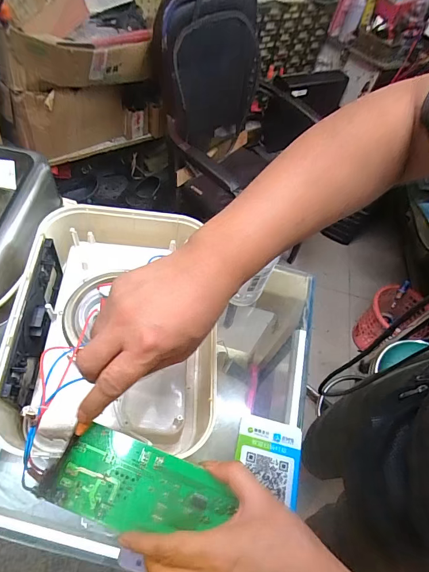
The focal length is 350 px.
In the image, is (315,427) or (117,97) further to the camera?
(117,97)

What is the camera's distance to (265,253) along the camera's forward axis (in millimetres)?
316

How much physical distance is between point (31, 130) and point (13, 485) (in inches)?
43.16

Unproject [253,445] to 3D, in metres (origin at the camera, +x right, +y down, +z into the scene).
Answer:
(0.052, 0.223, 0.467)

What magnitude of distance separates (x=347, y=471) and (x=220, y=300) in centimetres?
38.1

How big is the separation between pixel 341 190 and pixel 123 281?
0.689 feet

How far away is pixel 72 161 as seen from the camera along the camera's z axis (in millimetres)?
1369

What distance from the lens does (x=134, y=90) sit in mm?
1287

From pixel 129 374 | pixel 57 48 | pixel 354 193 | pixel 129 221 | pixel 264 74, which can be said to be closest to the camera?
pixel 129 374

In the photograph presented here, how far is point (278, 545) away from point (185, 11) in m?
1.374

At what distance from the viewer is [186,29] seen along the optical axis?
119.3 cm

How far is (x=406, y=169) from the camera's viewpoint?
36.4 centimetres

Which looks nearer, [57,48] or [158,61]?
[57,48]

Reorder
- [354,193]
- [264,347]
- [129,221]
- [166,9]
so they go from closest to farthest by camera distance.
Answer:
[354,193] < [129,221] < [264,347] < [166,9]

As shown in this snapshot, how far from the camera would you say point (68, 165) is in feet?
4.507

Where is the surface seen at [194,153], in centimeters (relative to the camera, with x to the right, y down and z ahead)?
(-7.8, -43.6, 126.0)

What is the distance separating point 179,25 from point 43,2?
1.272ft

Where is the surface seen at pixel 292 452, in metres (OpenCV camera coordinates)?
(0.105, 0.233, 0.468)

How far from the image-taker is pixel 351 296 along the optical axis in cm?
204.6

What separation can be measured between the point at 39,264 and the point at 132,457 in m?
0.295

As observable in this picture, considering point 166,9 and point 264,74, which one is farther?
point 264,74

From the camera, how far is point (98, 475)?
292mm

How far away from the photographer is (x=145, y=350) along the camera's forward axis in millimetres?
263
